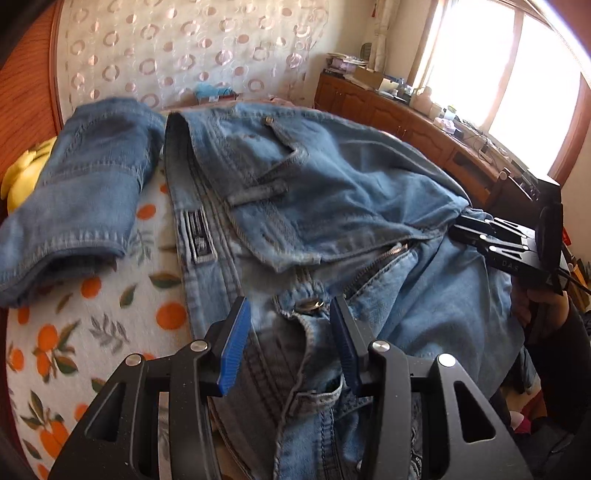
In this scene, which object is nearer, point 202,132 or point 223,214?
point 223,214

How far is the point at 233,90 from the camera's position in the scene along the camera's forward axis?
4.847 ft

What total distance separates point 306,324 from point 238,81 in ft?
6.401

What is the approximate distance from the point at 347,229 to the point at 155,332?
0.482 feet

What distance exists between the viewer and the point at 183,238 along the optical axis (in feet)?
0.481

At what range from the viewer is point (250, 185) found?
6.86 inches

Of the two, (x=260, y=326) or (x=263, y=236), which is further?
(x=263, y=236)

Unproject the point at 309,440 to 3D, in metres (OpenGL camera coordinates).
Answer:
(0.009, -0.091, -0.077)

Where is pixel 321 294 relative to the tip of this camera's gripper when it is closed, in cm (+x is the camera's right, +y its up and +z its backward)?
(2.0, 0.6, -0.2)

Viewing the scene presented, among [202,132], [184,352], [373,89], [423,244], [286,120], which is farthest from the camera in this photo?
[373,89]

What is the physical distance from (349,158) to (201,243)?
0.621 feet

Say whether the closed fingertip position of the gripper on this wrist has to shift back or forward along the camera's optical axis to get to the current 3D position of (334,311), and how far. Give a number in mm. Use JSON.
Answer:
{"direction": "back", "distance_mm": 28}

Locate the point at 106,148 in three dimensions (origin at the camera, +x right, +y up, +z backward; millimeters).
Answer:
(-159, 85, -135)

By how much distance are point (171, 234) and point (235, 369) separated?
116mm

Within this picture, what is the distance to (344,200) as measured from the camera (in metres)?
0.177

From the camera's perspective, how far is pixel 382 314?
11.9 centimetres

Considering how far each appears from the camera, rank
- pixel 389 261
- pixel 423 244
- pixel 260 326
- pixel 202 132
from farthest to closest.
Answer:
1. pixel 202 132
2. pixel 423 244
3. pixel 389 261
4. pixel 260 326

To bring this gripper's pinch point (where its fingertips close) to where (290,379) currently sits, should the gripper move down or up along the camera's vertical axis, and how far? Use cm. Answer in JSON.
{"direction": "down", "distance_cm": 3.0}

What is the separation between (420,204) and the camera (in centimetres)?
21.1

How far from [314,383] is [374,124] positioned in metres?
1.685

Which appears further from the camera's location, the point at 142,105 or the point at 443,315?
the point at 142,105

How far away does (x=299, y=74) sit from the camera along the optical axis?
5.008ft

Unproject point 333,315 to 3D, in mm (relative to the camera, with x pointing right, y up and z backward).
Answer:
(21, -33, -104)

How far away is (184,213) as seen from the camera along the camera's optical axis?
16.2cm

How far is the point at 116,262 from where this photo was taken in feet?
0.422

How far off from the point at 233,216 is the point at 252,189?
0.030 m

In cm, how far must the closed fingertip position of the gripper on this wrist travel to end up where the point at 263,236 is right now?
5.0
